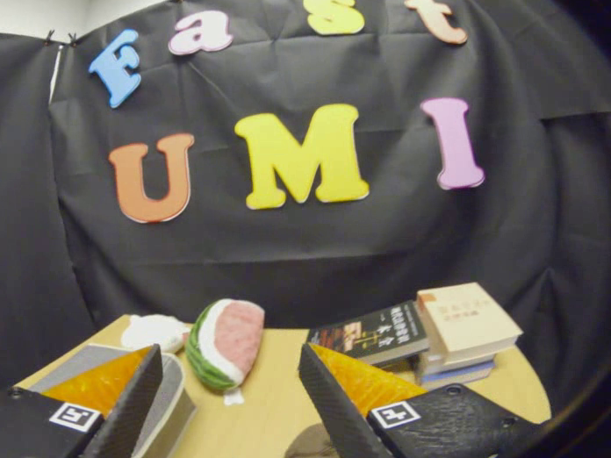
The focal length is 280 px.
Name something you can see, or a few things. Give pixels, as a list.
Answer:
- light wooden table [245,436]
- storage box [166,418]

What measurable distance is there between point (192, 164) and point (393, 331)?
0.77 metres

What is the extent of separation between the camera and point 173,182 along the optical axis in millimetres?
824

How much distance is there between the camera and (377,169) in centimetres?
77.9

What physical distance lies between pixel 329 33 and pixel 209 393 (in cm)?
116.0

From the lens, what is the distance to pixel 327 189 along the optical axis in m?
0.80

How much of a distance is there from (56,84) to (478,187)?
1751 millimetres

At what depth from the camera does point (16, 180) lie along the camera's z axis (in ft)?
2.02

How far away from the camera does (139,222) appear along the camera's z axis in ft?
2.79

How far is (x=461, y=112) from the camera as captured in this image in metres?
0.72

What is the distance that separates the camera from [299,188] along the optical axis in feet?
2.63

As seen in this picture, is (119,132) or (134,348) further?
(119,132)

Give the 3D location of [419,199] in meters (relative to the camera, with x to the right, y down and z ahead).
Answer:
(0.338, -0.093, 0.778)

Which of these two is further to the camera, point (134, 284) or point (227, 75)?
point (134, 284)

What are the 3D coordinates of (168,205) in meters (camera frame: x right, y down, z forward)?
(-0.436, -0.086, 0.834)

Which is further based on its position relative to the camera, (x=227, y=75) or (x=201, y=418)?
(x=227, y=75)

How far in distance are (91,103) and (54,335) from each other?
3.687 feet

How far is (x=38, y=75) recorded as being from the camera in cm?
61.1
